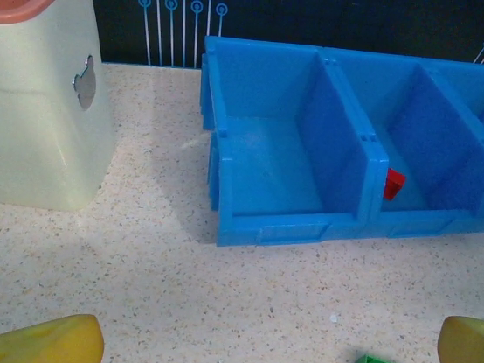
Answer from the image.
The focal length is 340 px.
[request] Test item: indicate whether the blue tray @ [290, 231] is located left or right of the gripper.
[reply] My answer: right.
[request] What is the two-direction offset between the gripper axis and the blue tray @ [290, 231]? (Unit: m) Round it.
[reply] It's 0.02 m to the right and 0.10 m down in the gripper's frame.
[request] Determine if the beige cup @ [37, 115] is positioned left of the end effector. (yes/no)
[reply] Yes
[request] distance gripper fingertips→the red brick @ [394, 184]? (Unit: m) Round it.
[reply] roughly 0.38 m
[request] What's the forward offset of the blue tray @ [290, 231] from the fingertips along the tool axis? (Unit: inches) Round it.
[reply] 9 in ahead.
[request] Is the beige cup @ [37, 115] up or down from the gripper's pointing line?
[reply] It's up.
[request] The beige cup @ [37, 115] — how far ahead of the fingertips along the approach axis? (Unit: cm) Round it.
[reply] 19 cm ahead.
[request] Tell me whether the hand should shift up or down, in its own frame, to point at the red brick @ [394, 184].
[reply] The gripper should go down.
